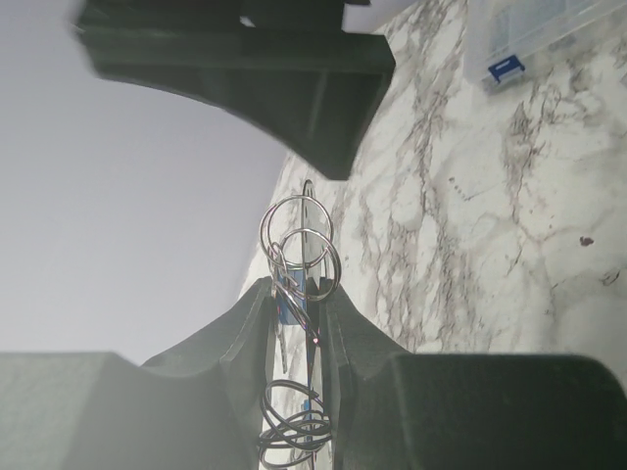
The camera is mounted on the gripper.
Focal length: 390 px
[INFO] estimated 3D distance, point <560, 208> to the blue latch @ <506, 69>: 155 millimetres
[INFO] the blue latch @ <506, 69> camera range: 372 millimetres
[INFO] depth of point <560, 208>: 311 millimetres
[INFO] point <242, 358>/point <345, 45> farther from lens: point <345, 45>
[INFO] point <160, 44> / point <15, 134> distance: 583 millimetres
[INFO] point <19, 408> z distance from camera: 31 millimetres
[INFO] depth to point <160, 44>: 116 millimetres
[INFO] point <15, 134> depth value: 545 millimetres
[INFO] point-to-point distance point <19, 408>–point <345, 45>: 128 millimetres
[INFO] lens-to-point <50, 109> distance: 572 millimetres
